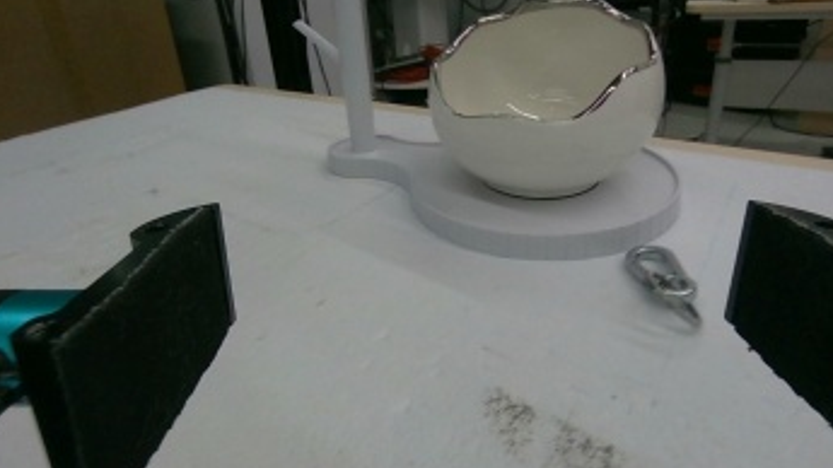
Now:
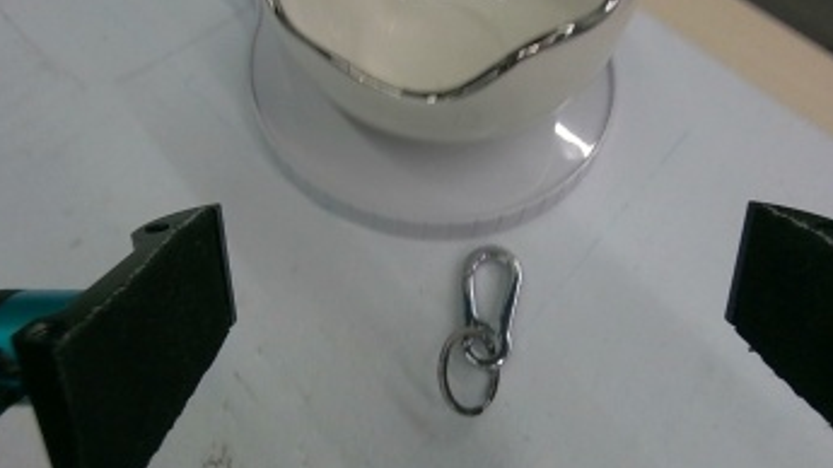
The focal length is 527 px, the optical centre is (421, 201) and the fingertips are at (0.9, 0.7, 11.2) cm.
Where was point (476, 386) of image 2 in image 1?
[679, 321]
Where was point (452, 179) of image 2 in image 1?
[589, 212]
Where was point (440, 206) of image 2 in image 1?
[588, 225]
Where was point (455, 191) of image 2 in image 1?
[595, 216]
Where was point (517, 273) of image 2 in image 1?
[671, 252]
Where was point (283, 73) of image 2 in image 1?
[439, 187]
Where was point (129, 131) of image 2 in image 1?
[337, 247]
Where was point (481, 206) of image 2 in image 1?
[618, 220]
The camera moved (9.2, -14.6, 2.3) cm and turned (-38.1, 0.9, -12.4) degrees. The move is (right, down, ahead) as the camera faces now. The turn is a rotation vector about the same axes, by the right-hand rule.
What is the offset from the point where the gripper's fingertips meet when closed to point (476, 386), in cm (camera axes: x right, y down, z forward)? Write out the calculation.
Match in image 1: (679, 321)
Lens distortion: small
Without the rotation = (679, 321) rotated by (38.1, -0.9, 12.4) degrees = (686, 13)
Shift in y = 13 - 386 = -373 px
Pixels from centre = 13 - 201 = -188 px
Depth = (focal length * move down - pixels from centre * move ahead) / shift = (527 * (-14.6) - (-188) * 2.3) / (-373) = (-7694.2 - (-432.4)) / (-373) = -7261.8 / (-373) = 19.5 cm
Right of the camera = (x - centre x) * depth / focal length = (476 - 421) * 19.5 / 527 = 2.0 cm
Down from the camera = (y - centre y) * depth / focal length = (386 - 201) * 19.5 / 527 = 6.8 cm
From the fingertips = (right, down, depth) - fingertips = (2.0, 6.8, 19.5) - (0.9, 0.7, 11.2) = (1.1, 6.1, 8.3) cm
If I closed now, would that point be between the fingertips? no
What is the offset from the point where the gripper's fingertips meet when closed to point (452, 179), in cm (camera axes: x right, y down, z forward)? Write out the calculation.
Match in image 1: (589, 212)
Lens distortion: small
Without the rotation = (589, 212) rotated by (38.1, -0.9, 12.4) degrees = (652, -140)
Shift in y = -140 - 179 = -319 px
Pixels from centre = -140 - 201 = -341 px
Depth = (focal length * move down - pixels from centre * move ahead) / shift = (527 * (-14.6) - (-341) * 2.3) / (-319) = (-7694.2 - (-784.3)) / (-319) = -6909.9 / (-319) = 21.7 cm
Right of the camera = (x - centre x) * depth / focal length = (452 - 421) * 21.7 / 527 = 1.3 cm
Down from the camera = (y - centre y) * depth / focal length = (179 - 201) * 21.7 / 527 = -0.9 cm
From the fingertips = (right, down, depth) - fingertips = (1.3, -0.9, 21.7) - (0.9, 0.7, 11.2) = (0.4, -1.6, 10.5) cm
If I closed now, would that point be between the fingertips? no
